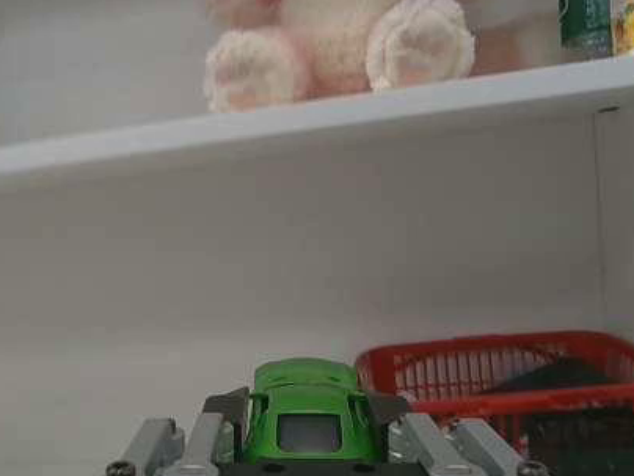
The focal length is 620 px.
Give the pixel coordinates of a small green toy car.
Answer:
(305, 412)

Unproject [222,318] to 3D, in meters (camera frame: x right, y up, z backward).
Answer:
(-0.105, -0.089, -0.668)

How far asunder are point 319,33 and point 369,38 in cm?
6.1

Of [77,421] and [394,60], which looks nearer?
[394,60]

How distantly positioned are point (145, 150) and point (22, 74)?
341 mm

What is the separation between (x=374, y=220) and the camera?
0.64 meters

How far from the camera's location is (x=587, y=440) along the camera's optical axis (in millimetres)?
421

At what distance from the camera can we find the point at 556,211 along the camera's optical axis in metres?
0.63

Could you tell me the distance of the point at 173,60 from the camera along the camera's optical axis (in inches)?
25.32

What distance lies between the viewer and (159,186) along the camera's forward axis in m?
0.66

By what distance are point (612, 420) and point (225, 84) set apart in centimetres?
36.6

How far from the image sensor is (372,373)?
0.62 meters

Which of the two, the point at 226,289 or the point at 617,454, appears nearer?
the point at 617,454

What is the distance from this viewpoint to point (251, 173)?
65.0 centimetres

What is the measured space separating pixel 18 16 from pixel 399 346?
1.776ft

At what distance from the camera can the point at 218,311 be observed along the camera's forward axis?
2.190 feet

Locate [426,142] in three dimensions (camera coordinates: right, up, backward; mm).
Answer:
(109, 96, -632)

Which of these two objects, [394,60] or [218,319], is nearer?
[394,60]
